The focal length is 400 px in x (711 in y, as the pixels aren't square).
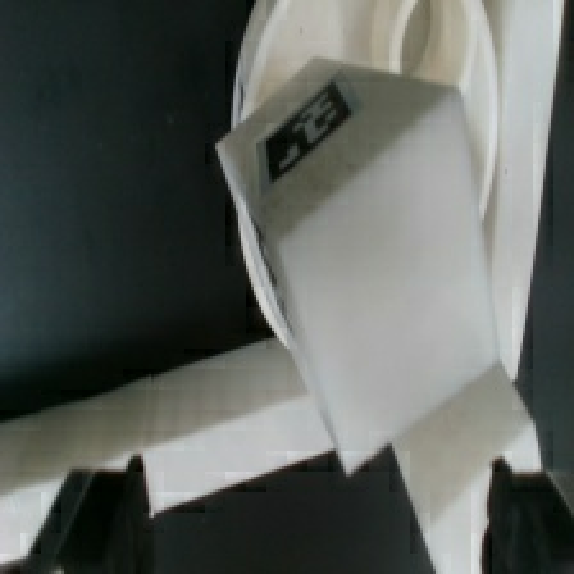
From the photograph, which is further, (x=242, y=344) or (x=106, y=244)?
(x=242, y=344)

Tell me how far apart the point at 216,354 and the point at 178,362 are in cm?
1.8

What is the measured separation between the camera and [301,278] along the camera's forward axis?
0.072 metres

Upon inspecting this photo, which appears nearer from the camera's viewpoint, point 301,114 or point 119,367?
point 301,114

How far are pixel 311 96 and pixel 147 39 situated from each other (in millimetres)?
80

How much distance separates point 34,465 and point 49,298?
0.130 ft

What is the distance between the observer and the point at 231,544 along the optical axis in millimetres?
232

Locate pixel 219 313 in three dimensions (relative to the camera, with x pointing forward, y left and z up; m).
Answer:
(0.192, 0.034, -0.008)

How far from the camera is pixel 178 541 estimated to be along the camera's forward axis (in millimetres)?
224

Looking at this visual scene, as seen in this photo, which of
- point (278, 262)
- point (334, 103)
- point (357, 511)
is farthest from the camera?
point (357, 511)

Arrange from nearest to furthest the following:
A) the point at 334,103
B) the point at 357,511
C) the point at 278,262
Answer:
the point at 278,262 < the point at 334,103 < the point at 357,511

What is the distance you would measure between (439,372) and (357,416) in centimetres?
1.7

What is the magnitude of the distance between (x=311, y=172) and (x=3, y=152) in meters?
0.141

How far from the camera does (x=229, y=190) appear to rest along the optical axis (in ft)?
0.580

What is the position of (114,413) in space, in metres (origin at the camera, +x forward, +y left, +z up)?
(0.182, 0.080, -0.033)

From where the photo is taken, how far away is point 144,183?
170mm

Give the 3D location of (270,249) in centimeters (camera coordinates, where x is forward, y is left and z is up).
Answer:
(7.8, 0.4, 0.4)

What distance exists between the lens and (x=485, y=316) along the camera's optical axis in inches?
3.14

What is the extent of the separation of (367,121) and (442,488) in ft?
0.223

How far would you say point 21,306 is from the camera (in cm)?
17.5

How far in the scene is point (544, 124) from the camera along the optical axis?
15.8 centimetres

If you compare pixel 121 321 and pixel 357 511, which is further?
pixel 357 511

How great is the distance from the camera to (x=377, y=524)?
0.815 feet
